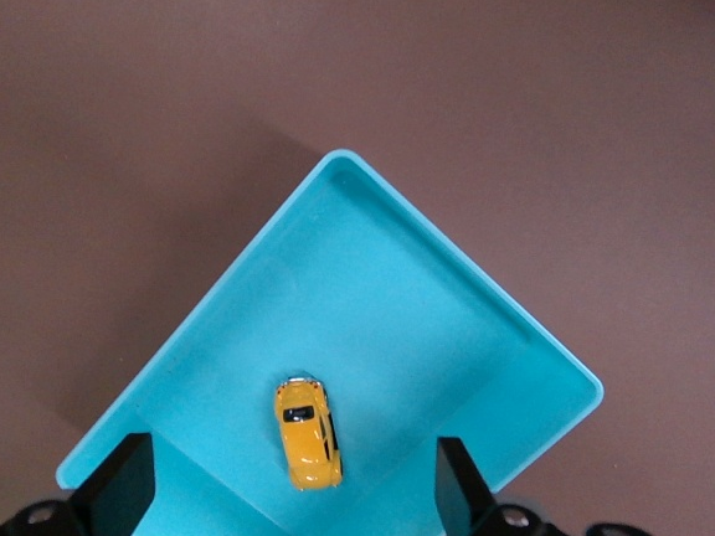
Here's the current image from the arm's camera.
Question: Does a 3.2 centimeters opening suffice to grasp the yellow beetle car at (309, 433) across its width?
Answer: no

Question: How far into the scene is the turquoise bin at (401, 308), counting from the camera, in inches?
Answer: roughly 15.6 inches

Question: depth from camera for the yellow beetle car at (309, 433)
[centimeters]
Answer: roughly 39.2 centimeters

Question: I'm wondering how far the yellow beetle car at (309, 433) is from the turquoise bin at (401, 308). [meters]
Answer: roughly 0.127 meters

